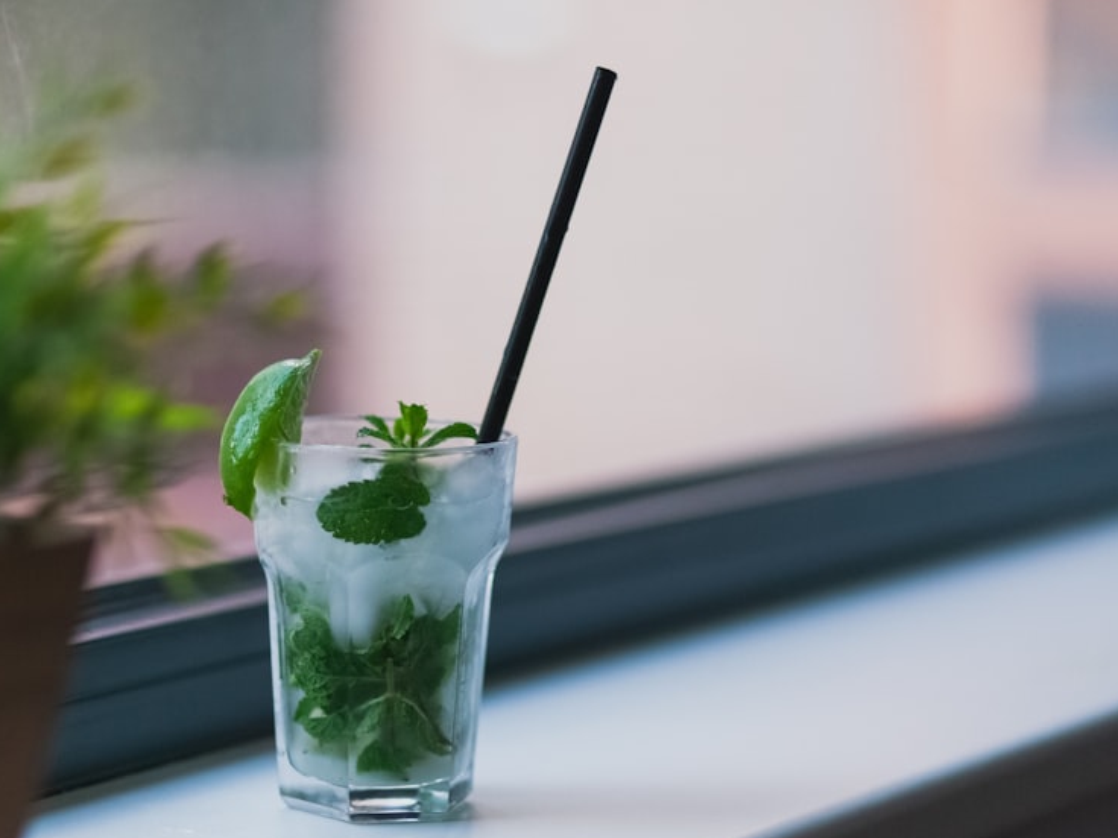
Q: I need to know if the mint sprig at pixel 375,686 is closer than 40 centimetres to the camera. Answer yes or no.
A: no
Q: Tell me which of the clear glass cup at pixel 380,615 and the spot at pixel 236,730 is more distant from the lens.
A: the spot at pixel 236,730
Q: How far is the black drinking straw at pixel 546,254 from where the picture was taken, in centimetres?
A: approximately 89.2 centimetres
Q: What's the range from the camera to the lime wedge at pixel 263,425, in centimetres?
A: approximately 87.0 centimetres
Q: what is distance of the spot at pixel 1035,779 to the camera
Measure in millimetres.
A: approximately 973 millimetres
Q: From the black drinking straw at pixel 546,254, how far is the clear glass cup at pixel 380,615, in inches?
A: approximately 5.1 inches
